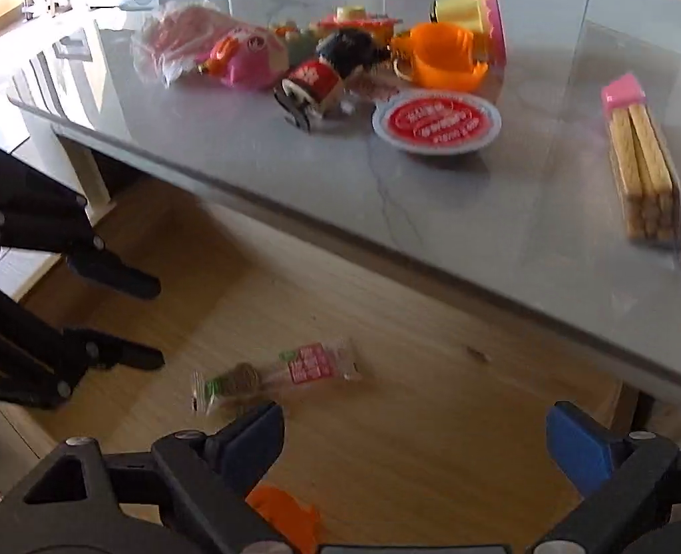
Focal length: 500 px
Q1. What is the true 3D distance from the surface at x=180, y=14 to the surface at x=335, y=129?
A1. Straight line: 0.130 m.

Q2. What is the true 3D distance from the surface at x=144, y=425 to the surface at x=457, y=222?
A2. Straight line: 0.272 m.

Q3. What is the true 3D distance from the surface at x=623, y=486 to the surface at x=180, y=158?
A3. Straight line: 0.269 m.

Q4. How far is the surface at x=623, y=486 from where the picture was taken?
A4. I'd estimate 0.067 m.

